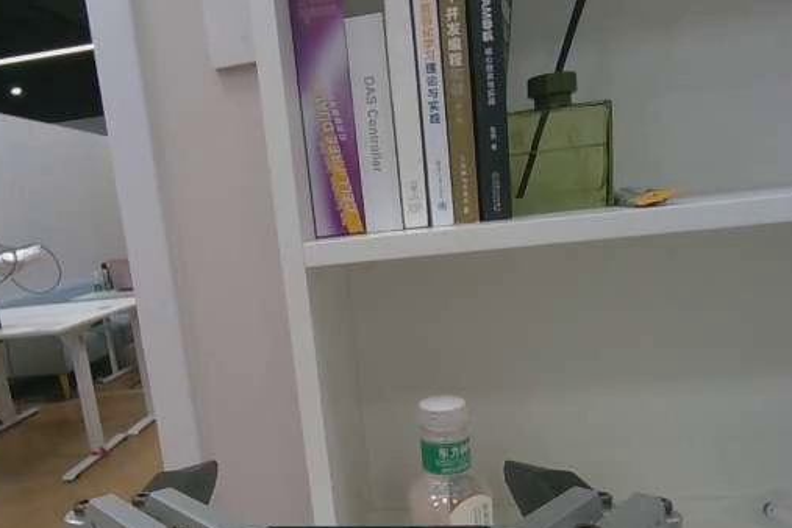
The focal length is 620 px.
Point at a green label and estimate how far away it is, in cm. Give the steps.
Position in the image: (447, 456)
Edge pixels: (423, 458), (469, 456)
Apparent span = √((469 − 423)² + (458 − 456)²) = 46 px
Physical span ≈ 3.8 cm
Distance from the camera = focal length × physical span / apparent span = 620 × 3.8 / 46 = 51.2 cm
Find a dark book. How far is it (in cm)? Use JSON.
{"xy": [486, 11], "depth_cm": 46.1}
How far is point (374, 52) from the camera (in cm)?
48.2
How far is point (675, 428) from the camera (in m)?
0.688
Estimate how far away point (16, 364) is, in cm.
437.6
